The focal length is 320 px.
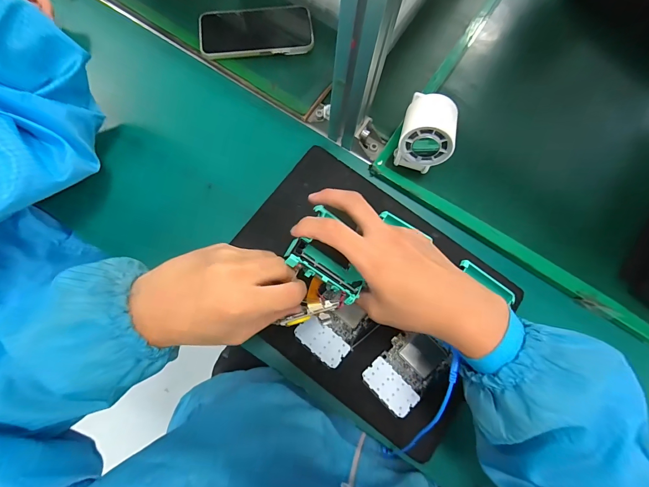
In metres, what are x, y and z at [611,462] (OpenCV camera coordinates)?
(0.196, 0.150, 0.216)

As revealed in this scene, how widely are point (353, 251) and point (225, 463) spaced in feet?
0.66

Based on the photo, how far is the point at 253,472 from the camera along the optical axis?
0.26 meters

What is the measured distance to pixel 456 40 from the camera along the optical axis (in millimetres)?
478

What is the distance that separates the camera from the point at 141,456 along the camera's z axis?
9.70 inches

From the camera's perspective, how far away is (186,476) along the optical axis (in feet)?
0.76

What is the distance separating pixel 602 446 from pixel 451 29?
55.0cm

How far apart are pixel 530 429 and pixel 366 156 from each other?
0.35 meters

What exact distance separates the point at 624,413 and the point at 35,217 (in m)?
0.68

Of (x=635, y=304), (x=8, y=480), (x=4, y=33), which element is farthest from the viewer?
(x=635, y=304)

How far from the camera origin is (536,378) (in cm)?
21.4

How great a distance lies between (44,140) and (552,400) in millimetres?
513

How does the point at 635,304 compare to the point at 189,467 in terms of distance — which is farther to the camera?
the point at 635,304

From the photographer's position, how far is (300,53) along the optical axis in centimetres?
46.7

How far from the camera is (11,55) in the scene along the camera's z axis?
0.30m

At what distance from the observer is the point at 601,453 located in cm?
21.9

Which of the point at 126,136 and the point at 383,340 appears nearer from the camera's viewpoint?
the point at 383,340

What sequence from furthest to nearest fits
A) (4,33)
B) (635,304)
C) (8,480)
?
(635,304) → (4,33) → (8,480)

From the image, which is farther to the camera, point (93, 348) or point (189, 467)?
point (189, 467)

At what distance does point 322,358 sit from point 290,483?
136 millimetres

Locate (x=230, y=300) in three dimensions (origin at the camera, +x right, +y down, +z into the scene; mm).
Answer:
(-62, 37, 206)

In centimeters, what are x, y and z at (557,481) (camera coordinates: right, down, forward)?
(16.7, 17.0, 22.6)

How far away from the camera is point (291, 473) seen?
0.889 feet
